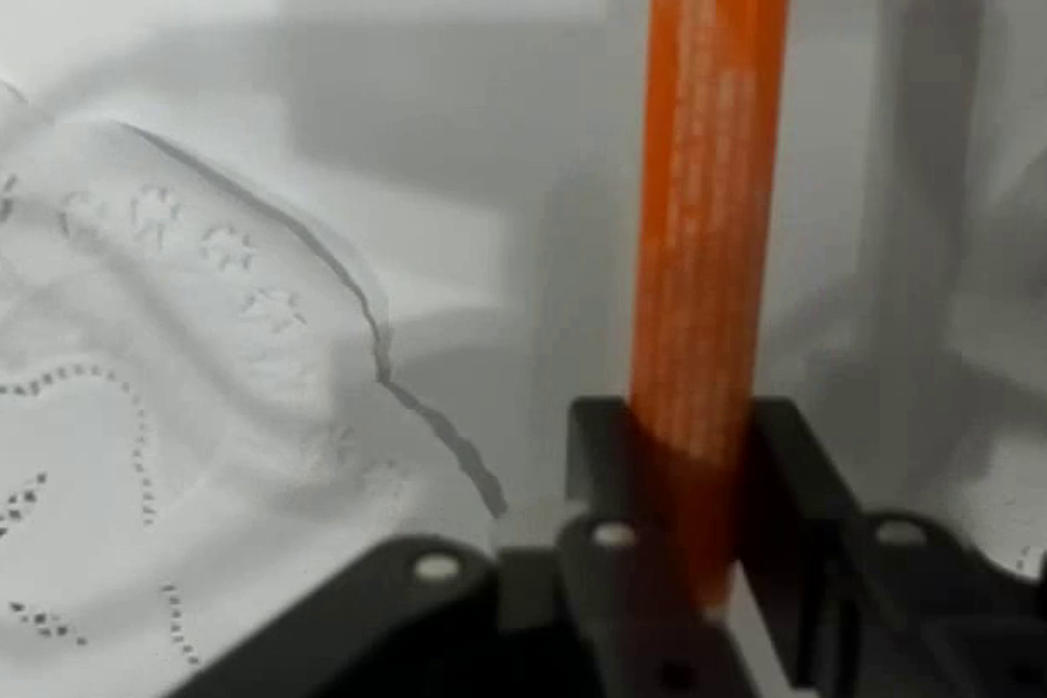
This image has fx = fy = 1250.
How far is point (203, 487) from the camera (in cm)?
28.5
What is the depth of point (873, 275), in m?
0.256
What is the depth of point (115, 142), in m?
0.249
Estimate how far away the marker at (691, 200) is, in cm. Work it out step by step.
Physical size ~ 1.6 cm
Endpoints: (639, 197), (771, 206)
Size in the image = sqrt((771 - 639)**2 + (206 - 197)**2) = 132 px
Depth = focal length * physical size / size in the image = 1250 * 1.6 / 132 = 15.2 cm
